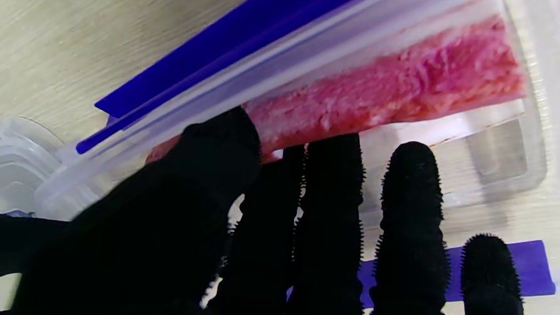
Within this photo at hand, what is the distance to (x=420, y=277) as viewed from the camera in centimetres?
10.8

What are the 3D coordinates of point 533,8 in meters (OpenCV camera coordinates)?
(0.086, -0.050, 0.117)

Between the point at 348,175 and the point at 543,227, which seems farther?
the point at 543,227

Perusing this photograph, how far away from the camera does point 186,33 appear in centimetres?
15.0

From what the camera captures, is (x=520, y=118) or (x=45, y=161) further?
(x=45, y=161)

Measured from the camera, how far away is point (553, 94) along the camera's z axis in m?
0.134

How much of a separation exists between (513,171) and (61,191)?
0.913ft

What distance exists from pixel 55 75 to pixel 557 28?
0.221 meters

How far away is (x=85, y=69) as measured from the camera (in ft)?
0.576

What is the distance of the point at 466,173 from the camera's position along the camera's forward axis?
0.539 ft

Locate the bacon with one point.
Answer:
(413,82)

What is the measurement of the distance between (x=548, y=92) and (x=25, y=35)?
0.765 feet

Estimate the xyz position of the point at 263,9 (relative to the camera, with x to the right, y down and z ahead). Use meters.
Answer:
(-0.006, -0.055, 0.132)

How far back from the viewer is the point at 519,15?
0.119 metres

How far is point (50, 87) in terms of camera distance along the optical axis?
189mm

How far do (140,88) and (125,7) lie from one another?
36mm

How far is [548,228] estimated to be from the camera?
0.177 metres
